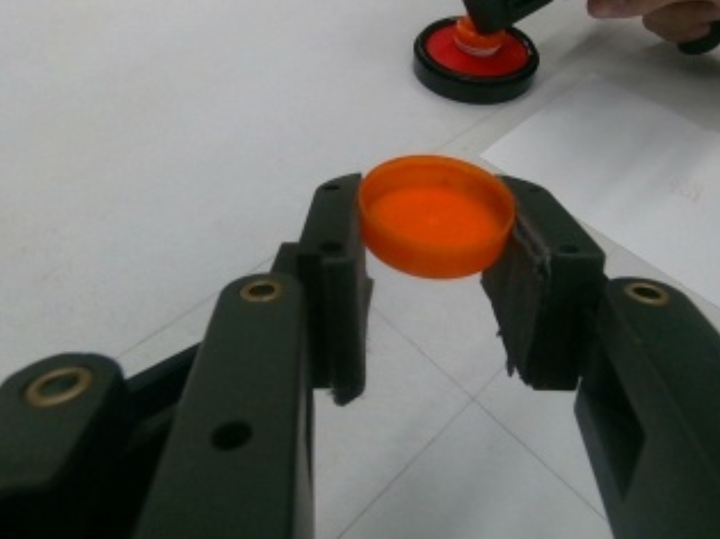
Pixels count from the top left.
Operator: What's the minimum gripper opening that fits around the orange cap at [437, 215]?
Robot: 3.2 centimetres.
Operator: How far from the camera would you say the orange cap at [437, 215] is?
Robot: 10.7 centimetres.
